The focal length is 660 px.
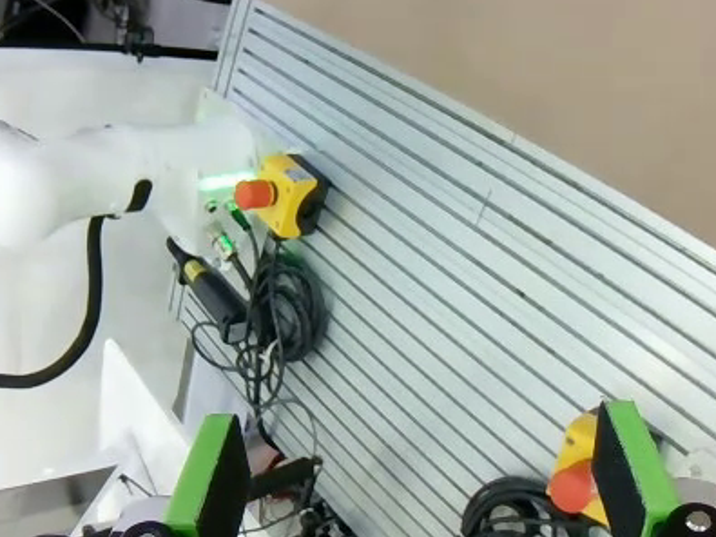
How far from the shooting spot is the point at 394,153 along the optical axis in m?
0.720

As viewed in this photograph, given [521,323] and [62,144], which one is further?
[62,144]

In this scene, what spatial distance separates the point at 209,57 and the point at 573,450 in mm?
1092

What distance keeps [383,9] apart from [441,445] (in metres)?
0.471

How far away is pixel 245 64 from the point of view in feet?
2.979

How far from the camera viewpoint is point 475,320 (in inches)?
26.33

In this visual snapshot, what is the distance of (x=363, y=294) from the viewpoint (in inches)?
30.97

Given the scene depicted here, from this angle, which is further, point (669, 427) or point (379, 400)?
point (379, 400)

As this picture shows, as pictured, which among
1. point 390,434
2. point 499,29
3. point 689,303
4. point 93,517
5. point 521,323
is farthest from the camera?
point 93,517

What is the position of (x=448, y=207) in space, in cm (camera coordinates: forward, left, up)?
(67.6, -9.4, 6.3)

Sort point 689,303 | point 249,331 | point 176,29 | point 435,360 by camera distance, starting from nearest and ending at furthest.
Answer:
point 689,303
point 435,360
point 249,331
point 176,29

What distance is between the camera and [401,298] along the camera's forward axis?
0.743 metres

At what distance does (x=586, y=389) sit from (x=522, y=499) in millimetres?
134

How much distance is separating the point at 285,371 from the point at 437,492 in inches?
11.48

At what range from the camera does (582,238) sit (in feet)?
1.855

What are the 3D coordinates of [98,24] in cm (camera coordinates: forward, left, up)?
(312.4, 138.4, 125.6)

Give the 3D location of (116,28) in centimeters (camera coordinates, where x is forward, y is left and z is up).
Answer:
(295.5, 120.6, 116.1)

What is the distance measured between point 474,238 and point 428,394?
19.2 cm

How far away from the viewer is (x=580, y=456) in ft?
1.704

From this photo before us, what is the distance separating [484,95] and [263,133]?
486 millimetres

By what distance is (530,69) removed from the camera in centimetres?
42.7

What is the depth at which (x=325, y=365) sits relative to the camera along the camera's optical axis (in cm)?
85.7

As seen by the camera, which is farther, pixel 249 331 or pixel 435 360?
pixel 249 331
